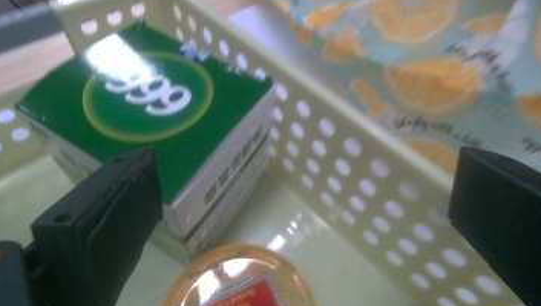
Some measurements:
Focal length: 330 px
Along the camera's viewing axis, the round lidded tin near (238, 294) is fifteen centimetres out.
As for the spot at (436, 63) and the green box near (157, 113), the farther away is the spot at (436, 63).
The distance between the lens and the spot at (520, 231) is seven centimetres.
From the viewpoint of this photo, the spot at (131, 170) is eight centimetres away.
